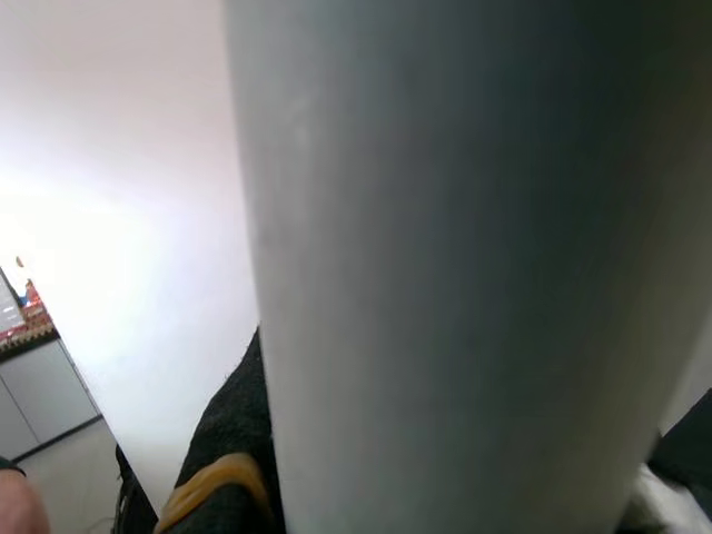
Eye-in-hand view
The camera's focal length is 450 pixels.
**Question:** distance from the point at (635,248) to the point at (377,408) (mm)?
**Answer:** 29 millimetres.

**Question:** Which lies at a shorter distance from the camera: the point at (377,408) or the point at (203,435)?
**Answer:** The point at (377,408).

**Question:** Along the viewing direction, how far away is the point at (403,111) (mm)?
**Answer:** 37 millimetres.

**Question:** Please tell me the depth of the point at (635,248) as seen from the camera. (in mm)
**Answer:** 41 millimetres.

